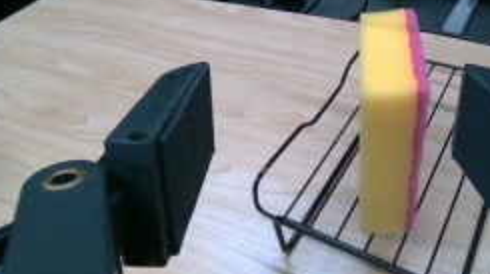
- width of the sponge: 3 cm
- the sponge real-world length: 12 cm
- which farther the sponge or the rack: The rack
